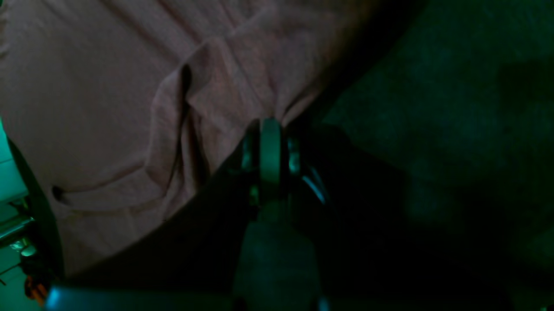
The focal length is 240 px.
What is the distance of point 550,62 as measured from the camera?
0.06 metres
